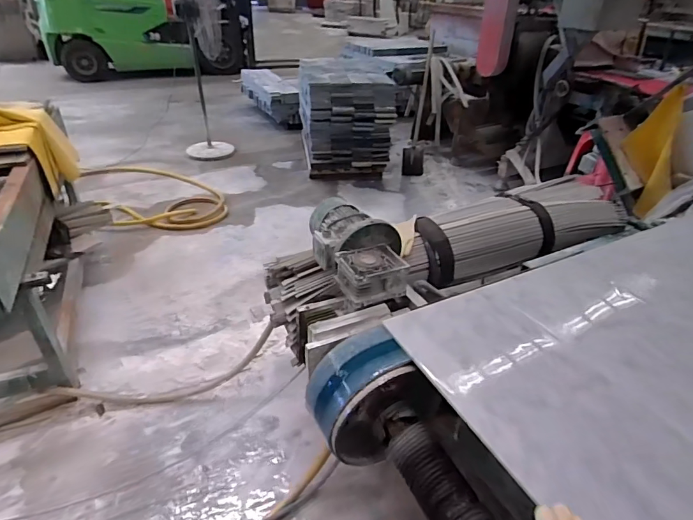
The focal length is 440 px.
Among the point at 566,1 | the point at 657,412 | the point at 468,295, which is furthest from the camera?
the point at 566,1

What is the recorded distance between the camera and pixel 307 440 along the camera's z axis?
1.553 metres

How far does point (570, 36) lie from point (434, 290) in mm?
2084

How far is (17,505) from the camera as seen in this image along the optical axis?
4.311 feet

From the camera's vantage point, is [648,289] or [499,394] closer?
[499,394]

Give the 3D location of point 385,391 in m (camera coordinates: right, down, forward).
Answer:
(0.082, 0.273, 0.918)

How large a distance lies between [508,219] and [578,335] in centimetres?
70.6

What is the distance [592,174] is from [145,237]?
2.480m

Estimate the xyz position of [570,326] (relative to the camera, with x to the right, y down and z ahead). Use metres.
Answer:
(0.465, 0.139, 0.906)

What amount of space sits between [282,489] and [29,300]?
0.985 m

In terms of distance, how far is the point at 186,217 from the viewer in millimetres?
2711

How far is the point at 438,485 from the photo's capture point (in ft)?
2.538

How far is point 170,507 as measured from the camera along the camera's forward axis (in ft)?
4.396

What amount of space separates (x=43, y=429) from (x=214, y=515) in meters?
0.701

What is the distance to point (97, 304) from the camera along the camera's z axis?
1.929 m

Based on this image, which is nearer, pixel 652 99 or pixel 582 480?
pixel 582 480

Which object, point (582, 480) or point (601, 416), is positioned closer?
point (582, 480)

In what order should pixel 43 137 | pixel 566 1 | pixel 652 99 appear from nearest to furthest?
pixel 652 99
pixel 43 137
pixel 566 1

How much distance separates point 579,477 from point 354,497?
2.893ft

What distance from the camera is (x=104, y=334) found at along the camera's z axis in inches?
74.29

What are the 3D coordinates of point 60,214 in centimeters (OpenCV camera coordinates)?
(-137.2, -22.1, 215.7)

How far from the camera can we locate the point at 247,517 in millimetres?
1322

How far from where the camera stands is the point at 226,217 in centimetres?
273.2
